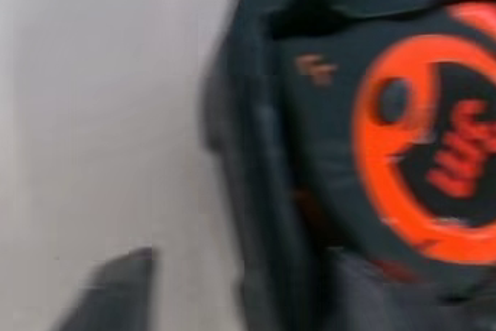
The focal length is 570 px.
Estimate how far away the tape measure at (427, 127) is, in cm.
10.7
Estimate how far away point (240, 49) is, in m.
0.102
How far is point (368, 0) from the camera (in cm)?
11.0
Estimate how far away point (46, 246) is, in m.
0.120
